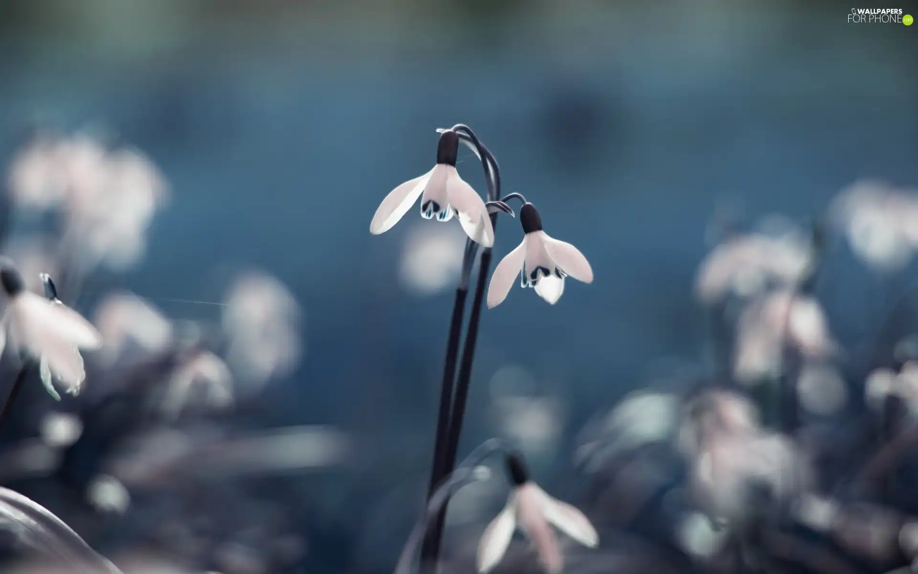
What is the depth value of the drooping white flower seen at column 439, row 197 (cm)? Its depth is about 18.4 cm.
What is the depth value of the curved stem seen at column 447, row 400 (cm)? Its depth is about 20.1 cm.
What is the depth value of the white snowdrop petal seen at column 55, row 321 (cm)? Its depth is about 17.2 cm.
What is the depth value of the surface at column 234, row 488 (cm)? Its depth is about 29.8 cm.
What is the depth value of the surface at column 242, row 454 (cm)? Its depth is about 27.7 cm.
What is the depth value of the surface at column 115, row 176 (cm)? Its depth is about 28.6 cm.
